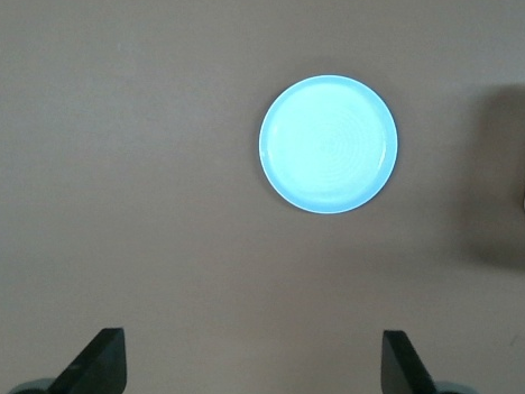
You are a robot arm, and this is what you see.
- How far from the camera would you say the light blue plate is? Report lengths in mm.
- about 598 millimeters
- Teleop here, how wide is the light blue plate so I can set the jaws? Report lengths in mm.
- about 188 millimeters
